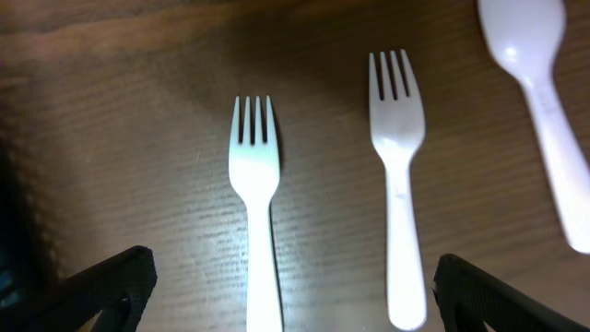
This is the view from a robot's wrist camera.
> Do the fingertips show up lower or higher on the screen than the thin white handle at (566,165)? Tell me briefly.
The fingertips are lower in the frame.
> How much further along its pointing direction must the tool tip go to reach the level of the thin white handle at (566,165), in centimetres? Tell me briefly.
Around 7.0 centimeters forward.
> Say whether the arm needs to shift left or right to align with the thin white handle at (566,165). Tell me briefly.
Going by the photo, right.
